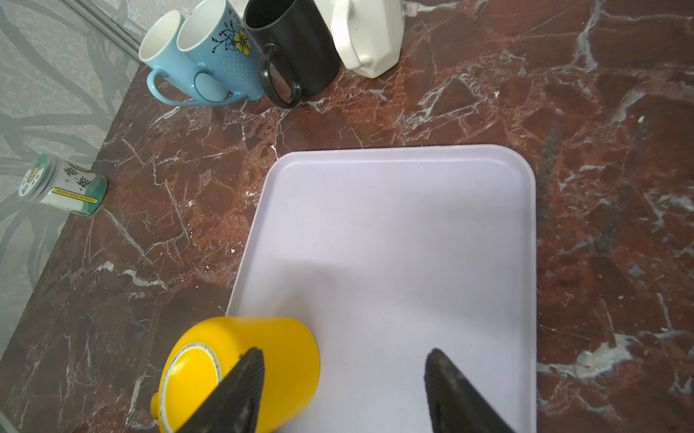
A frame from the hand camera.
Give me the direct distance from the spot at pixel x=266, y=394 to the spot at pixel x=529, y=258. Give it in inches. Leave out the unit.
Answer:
7.9
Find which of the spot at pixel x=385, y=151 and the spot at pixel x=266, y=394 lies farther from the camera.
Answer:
spot at pixel x=385, y=151
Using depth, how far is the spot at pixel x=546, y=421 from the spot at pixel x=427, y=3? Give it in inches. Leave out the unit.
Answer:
15.8
